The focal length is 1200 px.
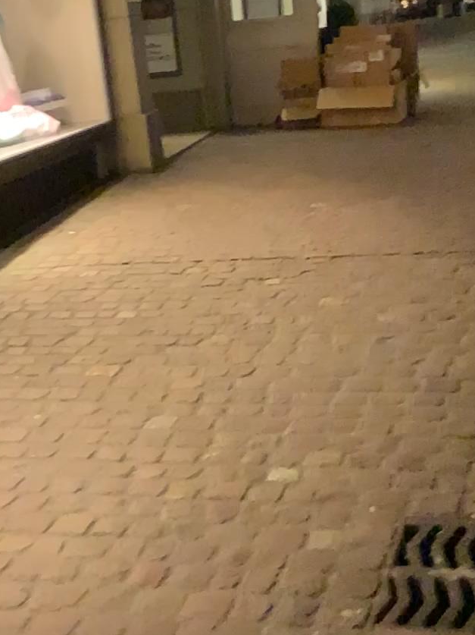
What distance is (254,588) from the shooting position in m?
2.60

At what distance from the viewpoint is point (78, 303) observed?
4763 mm

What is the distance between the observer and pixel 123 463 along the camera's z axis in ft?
10.7

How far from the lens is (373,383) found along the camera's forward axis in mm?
3677

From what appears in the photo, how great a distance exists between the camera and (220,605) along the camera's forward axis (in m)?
2.55

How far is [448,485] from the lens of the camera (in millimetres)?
2990

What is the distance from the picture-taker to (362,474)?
10.1 feet
